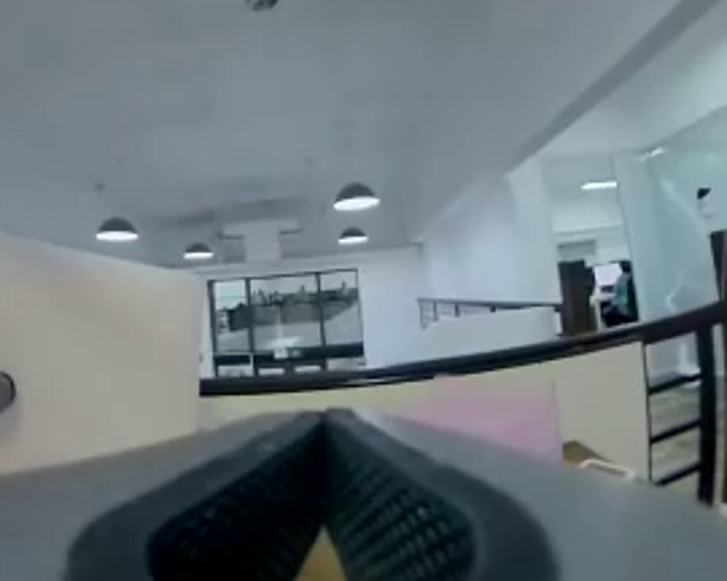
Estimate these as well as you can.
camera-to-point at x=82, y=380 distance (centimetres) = 25
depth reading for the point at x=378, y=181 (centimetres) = 628
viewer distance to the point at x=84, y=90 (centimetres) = 316
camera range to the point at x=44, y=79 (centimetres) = 286
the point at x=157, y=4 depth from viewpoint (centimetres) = 233
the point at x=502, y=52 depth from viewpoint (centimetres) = 258
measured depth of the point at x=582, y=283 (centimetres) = 263
